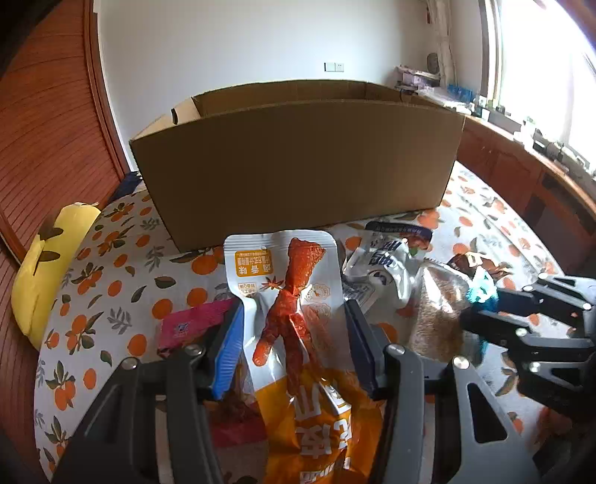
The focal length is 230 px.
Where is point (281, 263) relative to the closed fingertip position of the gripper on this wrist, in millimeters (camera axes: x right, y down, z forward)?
(-8, -25, 6)

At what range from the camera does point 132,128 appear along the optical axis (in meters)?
1.425

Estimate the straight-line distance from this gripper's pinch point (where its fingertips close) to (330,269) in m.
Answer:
0.030

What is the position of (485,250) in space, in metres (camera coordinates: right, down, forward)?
(0.211, 0.004, 0.191)

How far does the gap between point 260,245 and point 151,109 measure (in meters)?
2.065

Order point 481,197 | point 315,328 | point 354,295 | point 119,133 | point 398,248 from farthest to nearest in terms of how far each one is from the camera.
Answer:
point 119,133 > point 481,197 > point 398,248 > point 354,295 > point 315,328

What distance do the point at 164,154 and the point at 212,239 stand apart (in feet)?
0.310

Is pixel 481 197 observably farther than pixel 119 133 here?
No

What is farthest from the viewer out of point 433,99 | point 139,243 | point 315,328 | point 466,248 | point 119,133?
point 119,133

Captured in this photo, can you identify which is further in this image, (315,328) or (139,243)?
(139,243)

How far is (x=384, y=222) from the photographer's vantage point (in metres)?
0.210

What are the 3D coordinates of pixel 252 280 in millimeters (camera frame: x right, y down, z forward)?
(-26, 20, 132)

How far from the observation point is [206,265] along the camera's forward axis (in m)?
0.199

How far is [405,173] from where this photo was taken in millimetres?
197

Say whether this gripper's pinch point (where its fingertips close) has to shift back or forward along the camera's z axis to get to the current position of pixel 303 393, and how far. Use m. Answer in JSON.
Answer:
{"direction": "back", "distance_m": 0.036}

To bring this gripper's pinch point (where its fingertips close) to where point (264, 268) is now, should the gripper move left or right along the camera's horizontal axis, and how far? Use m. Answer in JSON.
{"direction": "left", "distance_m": 0.019}

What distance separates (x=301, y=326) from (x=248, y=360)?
0.033m

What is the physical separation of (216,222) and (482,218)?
1.054 feet

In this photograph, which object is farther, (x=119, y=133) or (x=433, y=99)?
(x=119, y=133)

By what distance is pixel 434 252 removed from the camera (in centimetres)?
19.6

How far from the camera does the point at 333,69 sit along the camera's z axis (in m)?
1.483

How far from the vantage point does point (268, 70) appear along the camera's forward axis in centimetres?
141.8

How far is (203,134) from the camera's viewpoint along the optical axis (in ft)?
0.442

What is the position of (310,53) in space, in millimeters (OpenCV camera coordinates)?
(119, -1562, 1362)

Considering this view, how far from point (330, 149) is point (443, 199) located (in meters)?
0.197

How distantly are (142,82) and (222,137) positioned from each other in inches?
79.89

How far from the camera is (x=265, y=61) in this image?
136.0 centimetres
